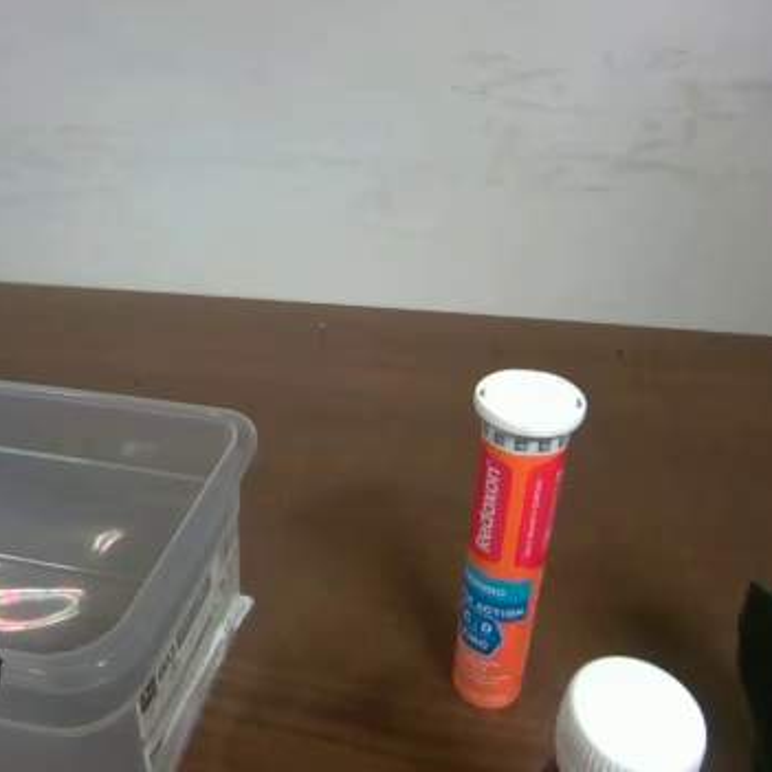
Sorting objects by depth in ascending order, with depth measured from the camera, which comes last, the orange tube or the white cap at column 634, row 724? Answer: the orange tube
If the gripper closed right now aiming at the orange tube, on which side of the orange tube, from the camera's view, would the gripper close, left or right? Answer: left
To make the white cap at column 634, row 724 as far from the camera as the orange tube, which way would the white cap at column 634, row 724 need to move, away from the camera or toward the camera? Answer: away from the camera
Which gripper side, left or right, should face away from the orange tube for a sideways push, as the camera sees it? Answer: left
